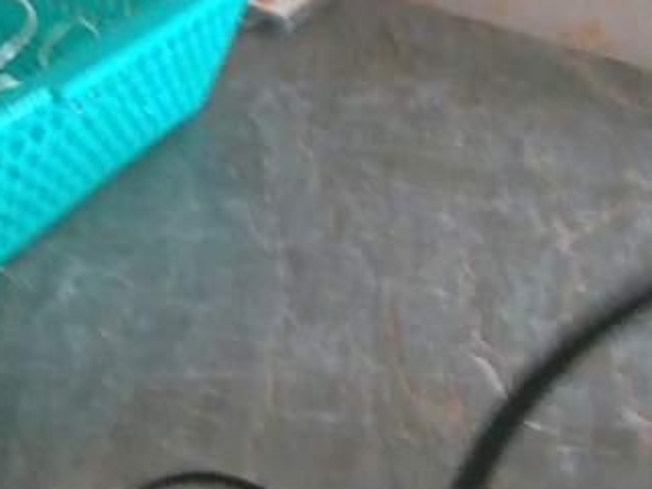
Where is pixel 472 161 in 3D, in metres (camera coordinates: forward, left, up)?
(0.449, -0.078, 0.045)

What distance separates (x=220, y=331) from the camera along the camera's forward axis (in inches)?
12.77

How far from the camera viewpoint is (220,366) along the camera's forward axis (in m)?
0.311

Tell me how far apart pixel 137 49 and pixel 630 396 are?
0.241 meters

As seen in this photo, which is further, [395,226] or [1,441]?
[395,226]

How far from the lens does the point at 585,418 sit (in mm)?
329

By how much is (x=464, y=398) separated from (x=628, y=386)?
7.4cm

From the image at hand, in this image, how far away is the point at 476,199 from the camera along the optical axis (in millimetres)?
423

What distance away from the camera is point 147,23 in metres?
0.287

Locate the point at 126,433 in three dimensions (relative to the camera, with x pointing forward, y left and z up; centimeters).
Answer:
(28.1, 7.2, -6.8)

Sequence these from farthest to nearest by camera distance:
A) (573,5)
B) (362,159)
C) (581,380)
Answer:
(573,5), (362,159), (581,380)

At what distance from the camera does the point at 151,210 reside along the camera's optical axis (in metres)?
0.370

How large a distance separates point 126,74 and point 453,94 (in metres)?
0.239

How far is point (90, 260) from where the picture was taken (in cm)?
33.9

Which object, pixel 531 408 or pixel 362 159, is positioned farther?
pixel 362 159

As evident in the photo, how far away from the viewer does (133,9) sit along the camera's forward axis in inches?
17.39

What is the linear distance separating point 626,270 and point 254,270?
0.599ft

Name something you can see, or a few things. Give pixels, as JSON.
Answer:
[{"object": "blurred black cord", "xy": [494, 459]}, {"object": "teal basket", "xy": [88, 94]}]
